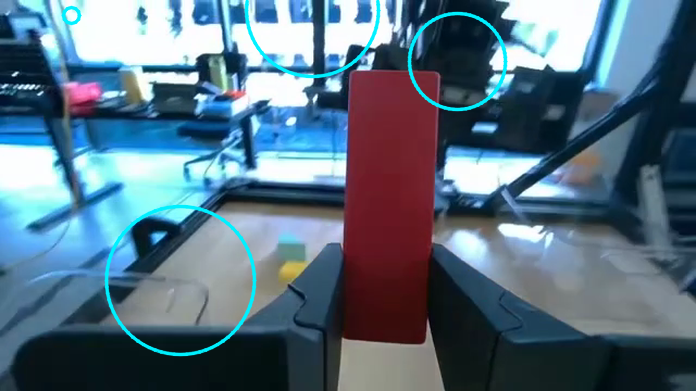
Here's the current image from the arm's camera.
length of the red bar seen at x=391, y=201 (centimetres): 7.2
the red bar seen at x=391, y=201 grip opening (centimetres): 2.3
